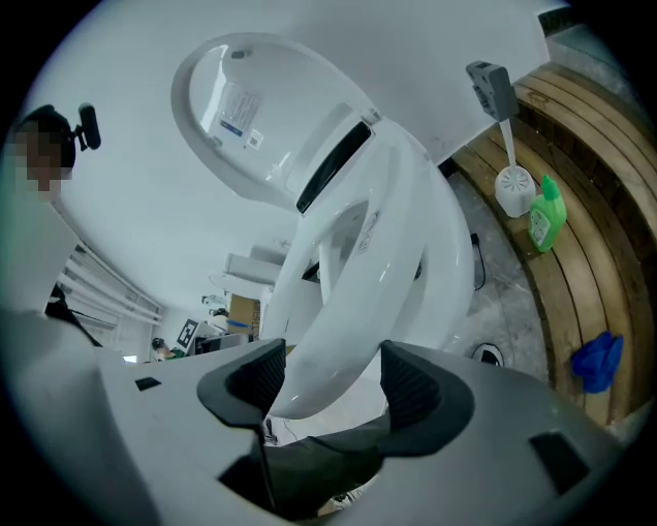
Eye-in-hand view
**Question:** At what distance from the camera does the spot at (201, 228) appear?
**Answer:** 79.7cm

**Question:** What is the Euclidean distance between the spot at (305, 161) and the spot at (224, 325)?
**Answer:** 130.5cm

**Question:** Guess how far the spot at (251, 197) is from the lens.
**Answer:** 46.2cm

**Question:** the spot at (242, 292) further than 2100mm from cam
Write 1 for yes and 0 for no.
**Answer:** 0

